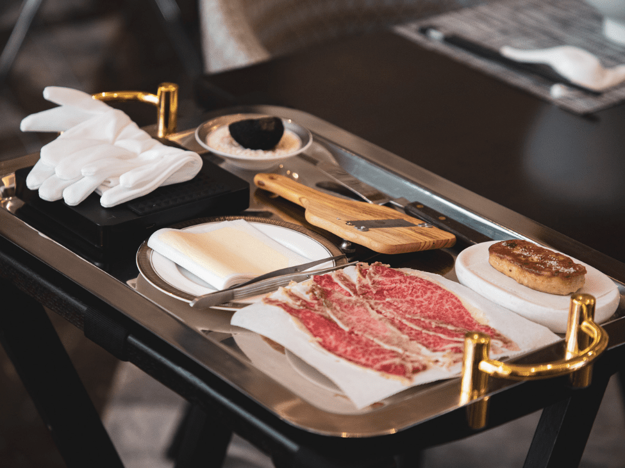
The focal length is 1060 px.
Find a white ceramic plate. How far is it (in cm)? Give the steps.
Position in the image: (196, 285)
Opposite edges: (140, 272), (327, 239)
Apparent size = √((327 − 140)² + (272 − 239)²) = 190 px
Real size ≈ 15.5 cm
Depth = focal length × real size ÷ apparent size = 1060 × 15.5 ÷ 190 = 86.5 cm
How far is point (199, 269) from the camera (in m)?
0.85
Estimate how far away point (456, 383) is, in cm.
74.8
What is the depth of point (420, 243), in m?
0.91
